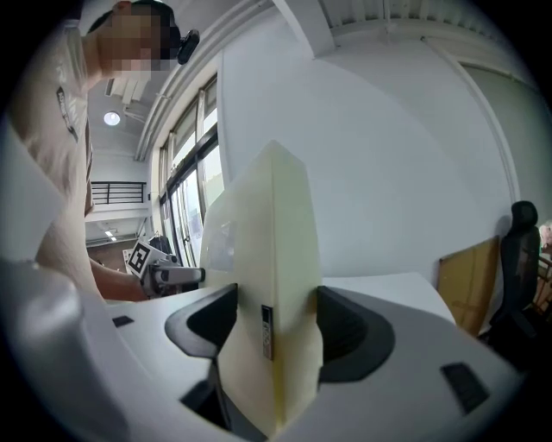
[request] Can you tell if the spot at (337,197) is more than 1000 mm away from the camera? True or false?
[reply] false
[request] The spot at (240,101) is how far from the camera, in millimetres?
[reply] ~1000 mm
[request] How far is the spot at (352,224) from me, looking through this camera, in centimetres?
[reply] ~65.9 cm
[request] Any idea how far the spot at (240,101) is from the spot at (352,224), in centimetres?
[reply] ~147.3 cm
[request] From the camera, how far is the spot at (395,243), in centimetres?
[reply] ~53.8 cm
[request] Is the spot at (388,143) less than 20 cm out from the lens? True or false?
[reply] false
